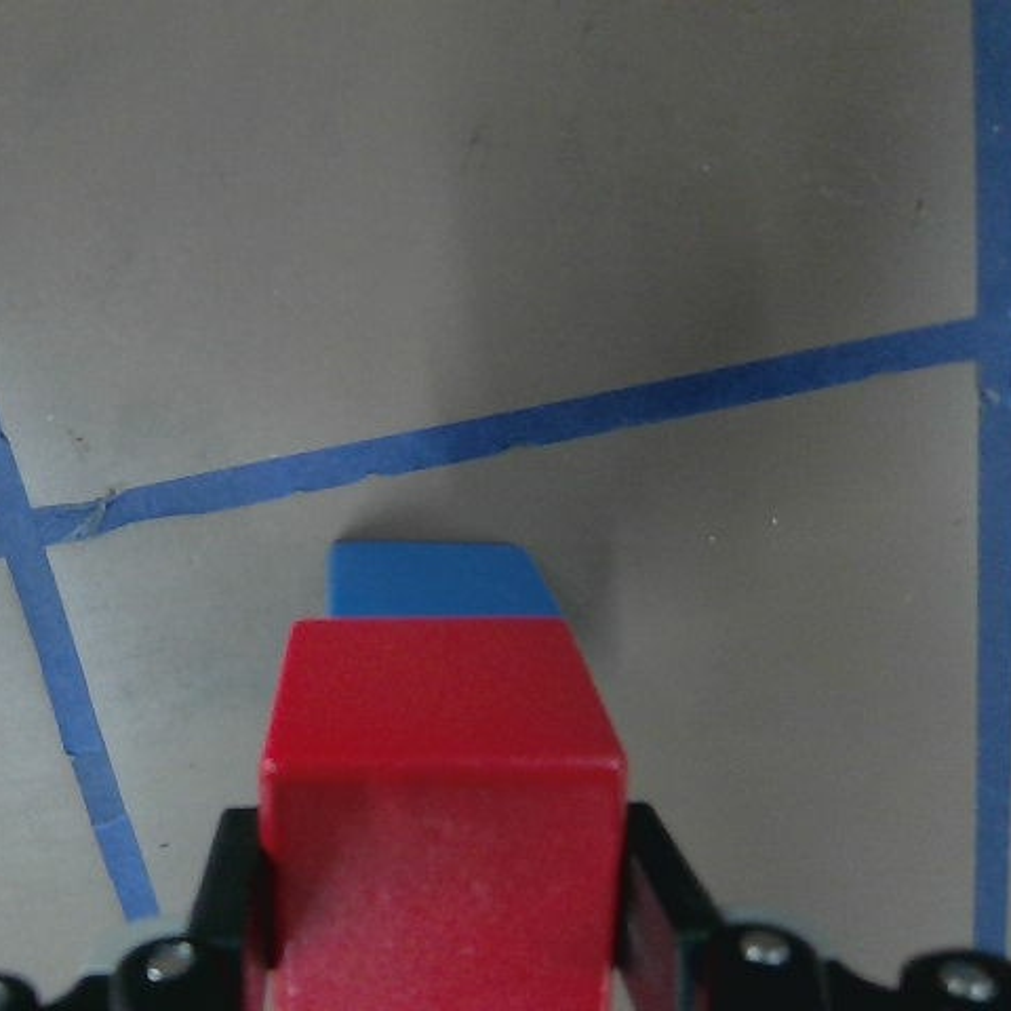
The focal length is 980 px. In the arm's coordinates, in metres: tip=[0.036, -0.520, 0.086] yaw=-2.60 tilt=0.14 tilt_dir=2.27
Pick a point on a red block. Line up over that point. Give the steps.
Red block: pixel (445, 767)
Going straight down, the gripper lands at: (434, 858)
Offset right in the picture: about 0.001 m
Offset up in the picture: about 0.026 m
Picture right, in the arm's axes = (cos(yaw), sin(yaw)) = (cos(-2.60), sin(-2.60)) = (-0.857, -0.516)
Picture up, in the arm's axes = (-sin(yaw), cos(yaw)) = (0.516, -0.857)
Move = offset right * picture right + offset up * picture up = 0.001 * (-0.857, -0.516) + 0.026 * (0.516, -0.857) = (0.013, -0.023) m
New position = tip + move = (0.036, -0.520) + (0.013, -0.023) = (0.049, -0.543) m
Length of the move = sqrt(0.013^2 + (-0.023)^2) = 0.026 m
Lined up to begin with (within 0.02 m)? 0.026 >= 0.02, so no
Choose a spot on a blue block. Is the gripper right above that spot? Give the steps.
Blue block: pixel (380, 578)
Going straight down, the gripper lands at: (434, 858)
Offset right in the picture: about -0.005 m
Offset up in the picture: about 0.026 m
Picture right, in the arm's axes = (cos(yaw), sin(yaw)) = (cos(-2.60), sin(-2.60)) = (-0.857, -0.516)
Picture up, in the arm's axes = (-sin(yaw), cos(yaw)) = (0.516, -0.857)
Move = offset right * picture right + offset up * picture up = -0.005 * (-0.857, -0.516) + 0.026 * (0.516, -0.857) = (0.018, -0.020) m
New position = tip + move = (0.036, -0.520) + (0.018, -0.020) = (0.054, -0.540) m
Length of the move = sqrt(0.018^2 + (-0.020)^2) = 0.027 m
Lined up (within 0.02 m)? 0.027 >= 0.02, so no
